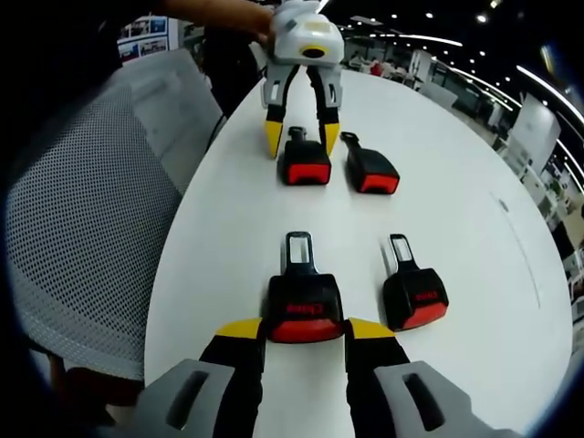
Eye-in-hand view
Question: I need the actual distance from the spot at 443,216 to the spot at 356,204, not the on-screen one. [mm]
Answer: 134

Question: What's the z-distance of the spot at 391,192 from the camera? [mm]
Answer: 213

Question: Could you estimate how far the spot at 310,391 is from the camera? [mm]
Answer: 100

Question: Kindly provide the distance between the spot at 324,304 and the spot at 310,391. [mm]
Answer: 69

Question: Camera-to-spot at 324,304 range? [mm]
Answer: 119

Question: Compute the depth of the spot at 352,179 in camera coordinates. [mm]
Answer: 233

Question: I want to know how far the spot at 153,165 is from the camera. [mm]
Answer: 239

Question: Tell me the distance between the camera and the spot at 356,204. [mm]
Answer: 208

